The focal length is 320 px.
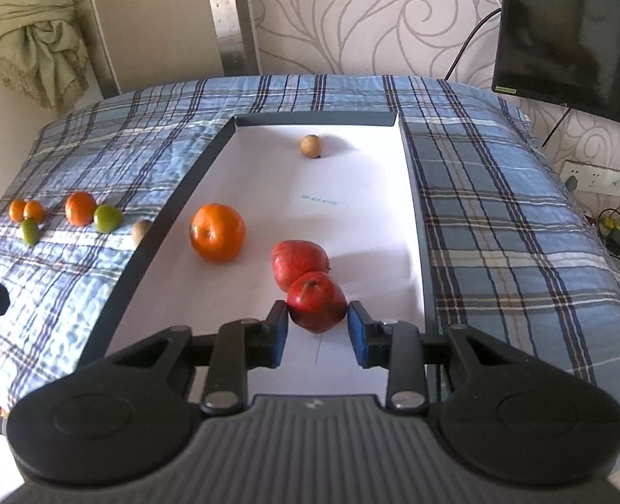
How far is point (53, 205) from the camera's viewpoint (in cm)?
31.7

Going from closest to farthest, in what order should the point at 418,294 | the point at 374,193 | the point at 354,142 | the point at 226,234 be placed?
1. the point at 418,294
2. the point at 226,234
3. the point at 374,193
4. the point at 354,142

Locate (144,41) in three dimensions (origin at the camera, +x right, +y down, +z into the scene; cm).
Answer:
(-34.7, -42.6, 48.2)

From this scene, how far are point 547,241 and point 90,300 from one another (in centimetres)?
37.0

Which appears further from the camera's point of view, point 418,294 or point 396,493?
point 418,294

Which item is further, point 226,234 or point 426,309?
point 226,234

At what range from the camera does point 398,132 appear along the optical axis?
0.276 m

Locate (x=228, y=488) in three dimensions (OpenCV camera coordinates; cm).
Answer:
(-1.2, 3.4, 3.6)

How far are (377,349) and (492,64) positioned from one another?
2.109 feet

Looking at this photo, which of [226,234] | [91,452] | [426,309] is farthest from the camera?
[226,234]

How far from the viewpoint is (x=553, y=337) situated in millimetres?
152

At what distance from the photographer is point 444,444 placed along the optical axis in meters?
0.043

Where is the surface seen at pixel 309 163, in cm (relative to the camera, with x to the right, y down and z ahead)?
(-0.1, -8.4, 29.5)

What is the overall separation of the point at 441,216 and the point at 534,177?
0.138m

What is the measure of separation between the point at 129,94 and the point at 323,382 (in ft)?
1.846

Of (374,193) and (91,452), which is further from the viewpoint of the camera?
(374,193)

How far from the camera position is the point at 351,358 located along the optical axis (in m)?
0.167

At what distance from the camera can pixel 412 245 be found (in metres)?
0.199

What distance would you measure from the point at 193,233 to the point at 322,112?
0.588 feet

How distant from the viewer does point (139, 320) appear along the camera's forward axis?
0.175m

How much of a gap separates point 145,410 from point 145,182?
12.81 inches

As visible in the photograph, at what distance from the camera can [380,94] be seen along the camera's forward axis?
40.0 centimetres

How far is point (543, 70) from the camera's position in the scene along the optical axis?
1.259 ft
